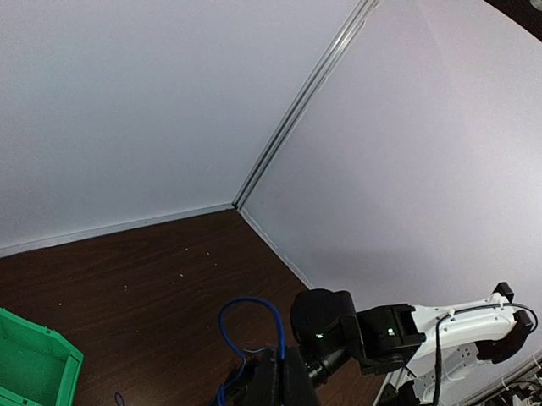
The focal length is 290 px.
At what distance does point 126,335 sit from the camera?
43.2 centimetres

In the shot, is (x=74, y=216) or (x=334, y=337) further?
(x=74, y=216)

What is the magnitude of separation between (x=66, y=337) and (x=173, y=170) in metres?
0.44

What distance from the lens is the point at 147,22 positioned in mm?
350

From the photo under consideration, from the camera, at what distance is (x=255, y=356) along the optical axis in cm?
54.6

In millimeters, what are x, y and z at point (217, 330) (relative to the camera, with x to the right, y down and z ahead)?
(-127, 247, 550)

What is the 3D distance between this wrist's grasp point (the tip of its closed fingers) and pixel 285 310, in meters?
0.64

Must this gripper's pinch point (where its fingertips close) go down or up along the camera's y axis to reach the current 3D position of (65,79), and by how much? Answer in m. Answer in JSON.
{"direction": "up", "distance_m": 0.253}

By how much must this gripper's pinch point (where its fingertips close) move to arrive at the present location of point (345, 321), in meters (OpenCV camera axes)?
(0.069, 0.063, 0.186)

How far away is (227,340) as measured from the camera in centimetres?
53.9

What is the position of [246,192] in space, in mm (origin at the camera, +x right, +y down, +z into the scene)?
(-108, -65, 952)

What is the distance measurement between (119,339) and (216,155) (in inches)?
19.82

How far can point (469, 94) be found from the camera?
0.56 metres

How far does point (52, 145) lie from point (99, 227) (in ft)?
0.84

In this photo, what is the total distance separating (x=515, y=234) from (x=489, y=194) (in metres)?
0.13

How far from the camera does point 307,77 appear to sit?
29.86 inches

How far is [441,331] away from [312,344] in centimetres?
17.4

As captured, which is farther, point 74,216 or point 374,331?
point 74,216

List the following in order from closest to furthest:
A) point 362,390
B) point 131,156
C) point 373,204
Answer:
point 131,156 → point 362,390 → point 373,204

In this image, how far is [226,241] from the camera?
787 mm

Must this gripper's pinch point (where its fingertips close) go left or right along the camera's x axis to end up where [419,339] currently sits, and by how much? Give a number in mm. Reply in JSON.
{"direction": "right", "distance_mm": 172}

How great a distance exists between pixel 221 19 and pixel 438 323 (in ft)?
1.98

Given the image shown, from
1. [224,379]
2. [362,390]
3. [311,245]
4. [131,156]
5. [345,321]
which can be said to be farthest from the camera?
[311,245]

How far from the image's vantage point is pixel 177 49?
1.407ft

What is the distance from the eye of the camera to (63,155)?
0.40 m

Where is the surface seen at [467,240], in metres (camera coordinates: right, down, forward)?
(0.480, 0.074, 0.613)

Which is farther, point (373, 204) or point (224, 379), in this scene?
point (373, 204)
